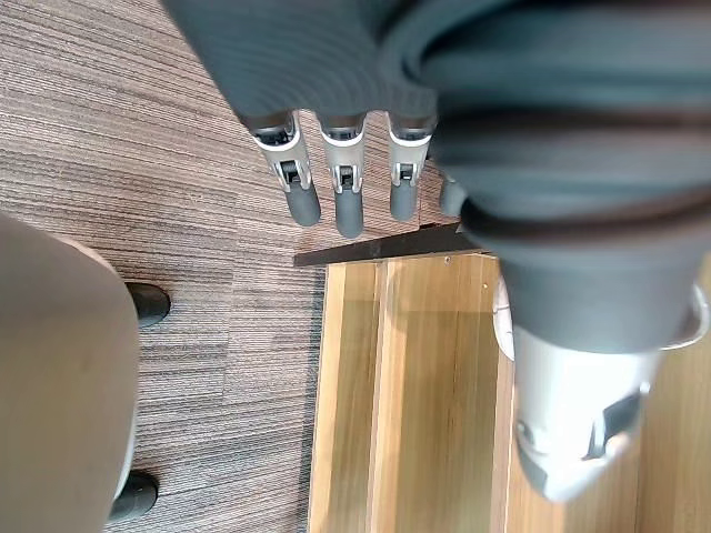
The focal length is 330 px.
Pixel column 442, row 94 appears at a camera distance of 5.8 centimeters.
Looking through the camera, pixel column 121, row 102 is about 47.8 centimeters away.
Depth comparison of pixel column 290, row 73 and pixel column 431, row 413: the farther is pixel column 431, row 413.
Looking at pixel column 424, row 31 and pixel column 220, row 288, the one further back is pixel column 220, row 288.
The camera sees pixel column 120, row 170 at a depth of 47.8 centimeters.
